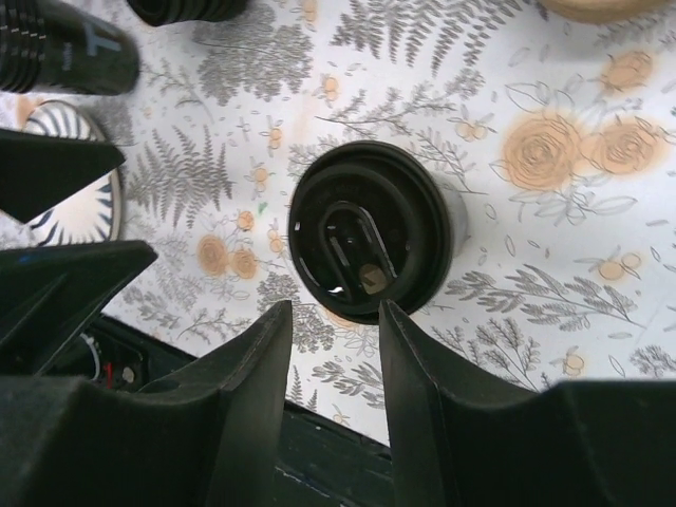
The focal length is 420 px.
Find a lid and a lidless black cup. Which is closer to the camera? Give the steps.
Lid: pixel (372, 235), depth ≈ 18.8 cm
Lidless black cup: pixel (71, 52), depth ≈ 34.1 cm
Compare the depths: 18.8 < 34.1
Closer: lid
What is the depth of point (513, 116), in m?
0.247
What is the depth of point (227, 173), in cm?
37.0
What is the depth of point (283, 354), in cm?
12.6
